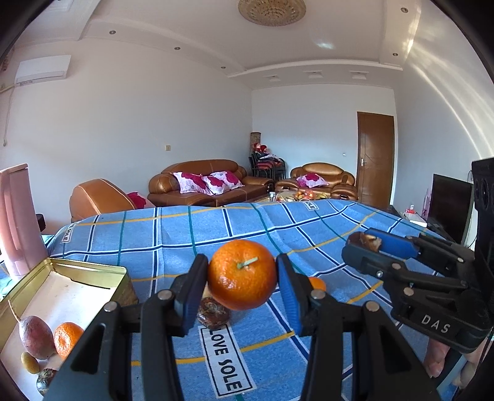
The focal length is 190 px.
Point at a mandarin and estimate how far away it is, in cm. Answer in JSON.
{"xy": [242, 277], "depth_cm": 9.9}
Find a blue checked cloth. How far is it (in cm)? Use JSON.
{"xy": [158, 242], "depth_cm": 34.2}
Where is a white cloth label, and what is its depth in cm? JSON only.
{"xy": [228, 372], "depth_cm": 12.9}
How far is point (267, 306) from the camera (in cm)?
22.1
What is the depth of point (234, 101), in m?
3.761
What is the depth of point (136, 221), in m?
0.368
